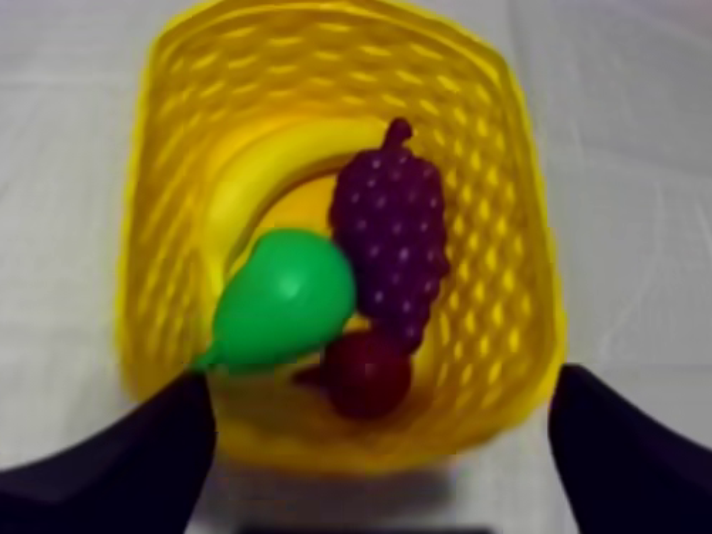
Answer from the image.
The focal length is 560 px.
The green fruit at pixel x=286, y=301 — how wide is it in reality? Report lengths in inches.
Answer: Approx. 2.2 in
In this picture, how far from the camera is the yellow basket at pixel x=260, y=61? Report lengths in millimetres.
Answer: Approx. 269 mm
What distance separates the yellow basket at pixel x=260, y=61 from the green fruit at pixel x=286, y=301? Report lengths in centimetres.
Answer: Approx. 13.0 cm
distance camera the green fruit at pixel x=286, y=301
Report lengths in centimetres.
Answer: Approx. 23.6 cm
